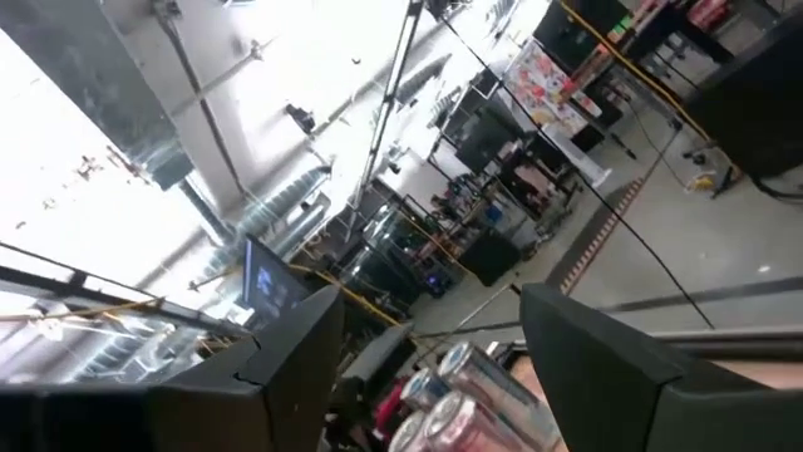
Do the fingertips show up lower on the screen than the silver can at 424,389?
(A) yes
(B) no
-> (B)
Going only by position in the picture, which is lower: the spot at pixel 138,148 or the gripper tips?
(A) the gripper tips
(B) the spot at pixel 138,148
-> (A)
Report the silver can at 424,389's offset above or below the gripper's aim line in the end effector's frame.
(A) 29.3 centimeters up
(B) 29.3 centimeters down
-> (B)
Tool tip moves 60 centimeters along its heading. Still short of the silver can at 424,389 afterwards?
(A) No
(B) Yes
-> (A)
